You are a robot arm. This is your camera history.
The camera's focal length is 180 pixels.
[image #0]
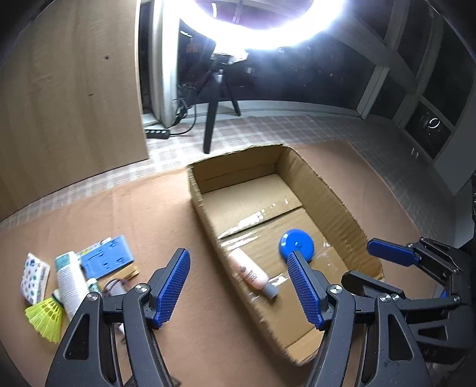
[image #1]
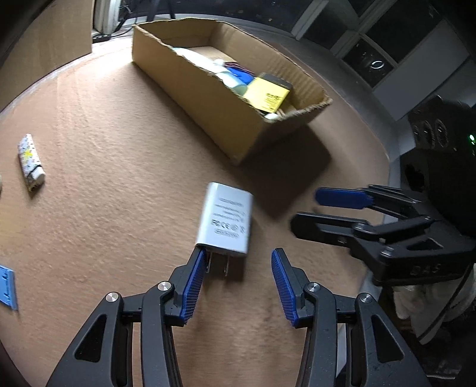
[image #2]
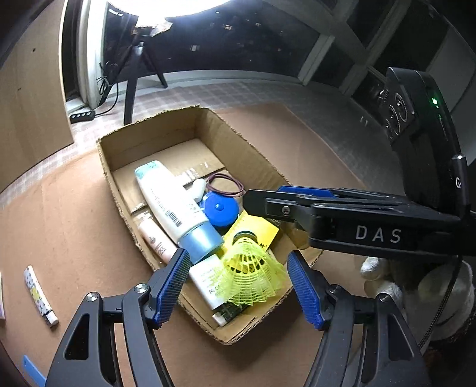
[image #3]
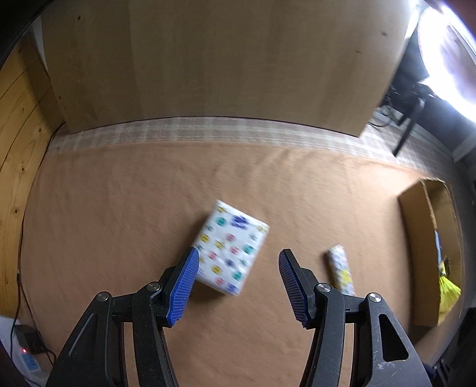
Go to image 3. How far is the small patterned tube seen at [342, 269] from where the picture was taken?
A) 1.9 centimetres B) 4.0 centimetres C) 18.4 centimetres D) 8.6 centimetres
C)
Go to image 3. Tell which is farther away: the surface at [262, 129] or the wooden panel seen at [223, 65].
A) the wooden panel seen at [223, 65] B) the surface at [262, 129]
B)
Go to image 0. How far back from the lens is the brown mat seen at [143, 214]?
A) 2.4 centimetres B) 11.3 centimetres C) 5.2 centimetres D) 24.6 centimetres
D)
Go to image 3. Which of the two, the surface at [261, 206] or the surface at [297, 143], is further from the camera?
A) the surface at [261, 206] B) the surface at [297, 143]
B)
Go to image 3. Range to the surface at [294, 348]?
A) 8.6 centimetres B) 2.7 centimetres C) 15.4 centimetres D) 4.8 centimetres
C)
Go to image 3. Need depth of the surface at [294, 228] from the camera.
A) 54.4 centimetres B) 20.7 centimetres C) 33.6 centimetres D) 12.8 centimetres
B)
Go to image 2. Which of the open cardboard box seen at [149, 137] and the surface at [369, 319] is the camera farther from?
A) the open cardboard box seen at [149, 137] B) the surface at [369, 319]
A)
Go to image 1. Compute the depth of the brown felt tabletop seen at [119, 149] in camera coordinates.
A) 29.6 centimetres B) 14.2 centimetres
B)
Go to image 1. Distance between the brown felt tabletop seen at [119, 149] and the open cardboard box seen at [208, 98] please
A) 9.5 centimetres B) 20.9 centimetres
A)
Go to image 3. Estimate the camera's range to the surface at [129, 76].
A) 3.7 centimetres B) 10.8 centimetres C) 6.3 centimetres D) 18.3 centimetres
D)
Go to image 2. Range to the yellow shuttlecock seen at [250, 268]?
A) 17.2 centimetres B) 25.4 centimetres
A)
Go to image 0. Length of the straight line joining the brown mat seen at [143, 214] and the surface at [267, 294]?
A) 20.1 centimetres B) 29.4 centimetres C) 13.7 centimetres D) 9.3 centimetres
A)
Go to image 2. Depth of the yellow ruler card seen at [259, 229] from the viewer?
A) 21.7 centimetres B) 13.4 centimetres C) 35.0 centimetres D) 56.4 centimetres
A)
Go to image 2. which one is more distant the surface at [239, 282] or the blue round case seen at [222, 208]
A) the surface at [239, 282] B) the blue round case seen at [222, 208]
B)
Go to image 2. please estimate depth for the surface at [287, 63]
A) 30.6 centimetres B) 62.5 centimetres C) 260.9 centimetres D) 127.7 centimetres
B)
